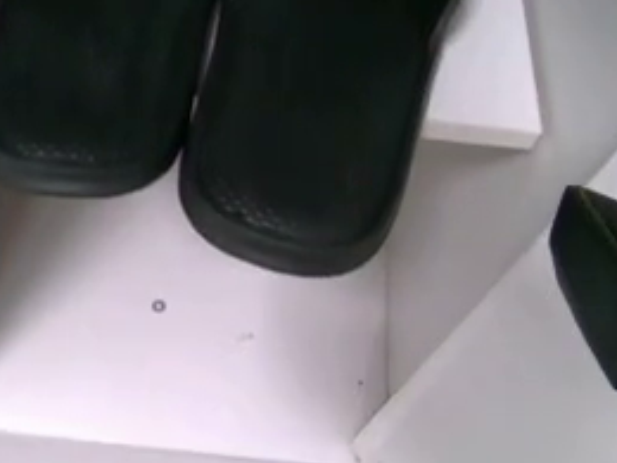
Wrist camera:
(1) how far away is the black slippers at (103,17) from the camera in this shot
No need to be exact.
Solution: 24 centimetres
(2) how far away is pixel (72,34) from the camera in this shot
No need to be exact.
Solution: 24 centimetres
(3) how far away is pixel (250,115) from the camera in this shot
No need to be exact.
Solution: 24 centimetres
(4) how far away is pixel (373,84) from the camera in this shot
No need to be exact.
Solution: 25 centimetres
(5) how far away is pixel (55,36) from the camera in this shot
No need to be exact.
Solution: 24 centimetres
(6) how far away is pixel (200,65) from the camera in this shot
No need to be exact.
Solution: 25 centimetres
